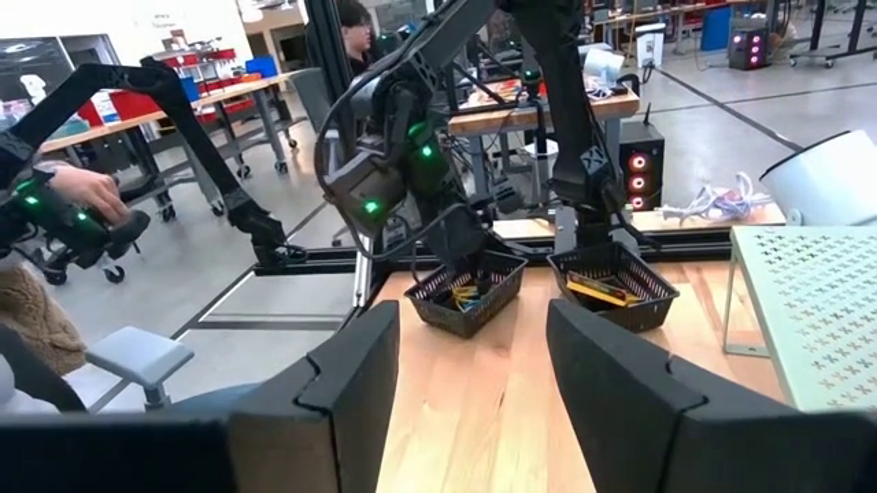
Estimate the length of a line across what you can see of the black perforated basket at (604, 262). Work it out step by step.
Physical span ≈ 16.9 cm
Edges: (561, 253), (668, 312)
Apparent span = √((668 − 561)² + (312 − 253)²) = 122 px
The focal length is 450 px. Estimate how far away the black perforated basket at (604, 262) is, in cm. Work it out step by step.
Depth = focal length × physical span ÷ apparent span = 450 × 16.9 ÷ 122 = 62.3 cm
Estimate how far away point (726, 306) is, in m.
0.484
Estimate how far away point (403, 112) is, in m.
0.432
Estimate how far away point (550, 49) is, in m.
0.545
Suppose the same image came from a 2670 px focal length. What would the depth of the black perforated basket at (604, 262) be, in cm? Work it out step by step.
Depth = focal length × physical span ÷ apparent span = 2670 × 16.9 ÷ 122 = 369.9 cm
